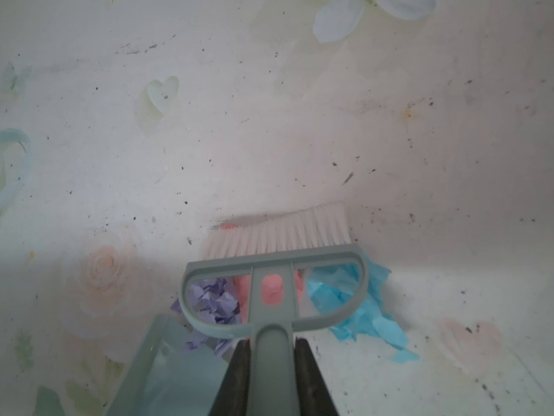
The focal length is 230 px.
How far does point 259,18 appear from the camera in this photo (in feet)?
0.68

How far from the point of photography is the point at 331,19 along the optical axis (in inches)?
7.66

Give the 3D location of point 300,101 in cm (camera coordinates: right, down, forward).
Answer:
(1.8, -7.9, 19.0)

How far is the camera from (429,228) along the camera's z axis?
0.16 metres

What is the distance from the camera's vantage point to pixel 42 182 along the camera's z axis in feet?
0.76

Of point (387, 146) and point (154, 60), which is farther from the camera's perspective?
point (154, 60)

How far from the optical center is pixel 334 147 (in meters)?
0.18

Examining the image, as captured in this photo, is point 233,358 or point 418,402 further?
point 418,402

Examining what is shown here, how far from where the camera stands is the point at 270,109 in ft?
0.64

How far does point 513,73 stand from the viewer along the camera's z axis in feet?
0.53

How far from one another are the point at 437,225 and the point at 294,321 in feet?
0.40

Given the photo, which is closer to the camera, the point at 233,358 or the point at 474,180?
the point at 233,358

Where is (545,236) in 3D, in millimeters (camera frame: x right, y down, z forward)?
(164, 16, 145)

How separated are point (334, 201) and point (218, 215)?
9.2cm

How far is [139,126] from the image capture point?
21.8 cm

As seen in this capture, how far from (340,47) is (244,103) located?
3.38 inches

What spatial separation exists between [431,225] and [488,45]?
122 mm

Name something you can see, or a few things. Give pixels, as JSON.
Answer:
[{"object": "lilac wad", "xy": [214, 301]}, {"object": "grey brush", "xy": [273, 259]}]
